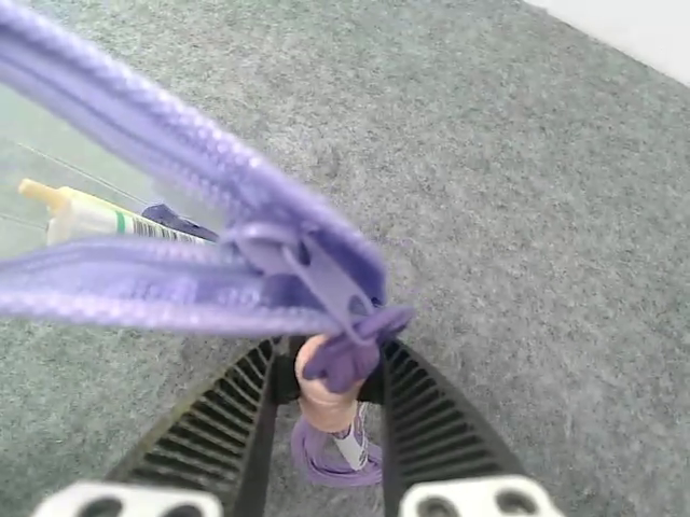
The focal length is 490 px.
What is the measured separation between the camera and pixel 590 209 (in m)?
0.307

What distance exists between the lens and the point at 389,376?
0.370 ft

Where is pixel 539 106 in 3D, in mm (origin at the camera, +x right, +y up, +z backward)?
(142, 105, -349)

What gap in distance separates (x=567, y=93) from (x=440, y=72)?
92 millimetres

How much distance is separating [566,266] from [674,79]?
0.635 feet

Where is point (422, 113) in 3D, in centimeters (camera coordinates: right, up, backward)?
(5.8, 9.9, -34.6)

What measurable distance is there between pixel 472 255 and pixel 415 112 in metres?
0.118

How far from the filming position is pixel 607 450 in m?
0.237

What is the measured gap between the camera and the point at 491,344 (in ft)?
0.857

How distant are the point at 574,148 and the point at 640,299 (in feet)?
0.367

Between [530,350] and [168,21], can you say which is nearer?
[530,350]

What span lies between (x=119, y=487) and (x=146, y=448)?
1.0 centimetres

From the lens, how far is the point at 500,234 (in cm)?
29.7

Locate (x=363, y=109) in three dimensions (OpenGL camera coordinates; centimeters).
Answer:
(1.7, 10.2, -34.7)

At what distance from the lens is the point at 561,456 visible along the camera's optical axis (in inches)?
9.24

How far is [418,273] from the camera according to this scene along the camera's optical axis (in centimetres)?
28.2

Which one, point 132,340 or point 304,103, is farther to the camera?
point 304,103

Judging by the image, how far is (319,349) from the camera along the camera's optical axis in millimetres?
116

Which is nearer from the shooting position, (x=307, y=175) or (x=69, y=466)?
(x=69, y=466)

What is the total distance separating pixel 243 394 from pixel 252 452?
1.4cm

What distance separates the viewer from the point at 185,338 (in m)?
0.260
